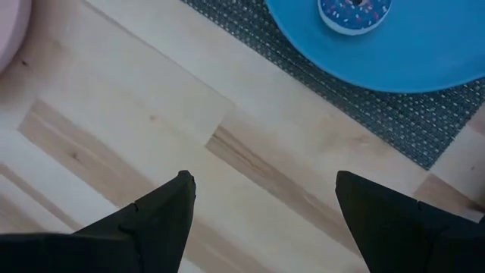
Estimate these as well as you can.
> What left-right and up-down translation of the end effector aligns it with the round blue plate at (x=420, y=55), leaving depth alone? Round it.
Right by 11 centimetres, then up by 5 centimetres.
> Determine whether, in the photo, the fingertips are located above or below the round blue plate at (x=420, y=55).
Below.
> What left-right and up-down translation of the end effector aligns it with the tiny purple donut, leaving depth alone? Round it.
Right by 6 centimetres, then up by 7 centimetres.
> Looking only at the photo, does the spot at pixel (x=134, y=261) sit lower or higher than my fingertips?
Lower.
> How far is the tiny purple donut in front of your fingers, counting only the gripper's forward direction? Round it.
9 centimetres.
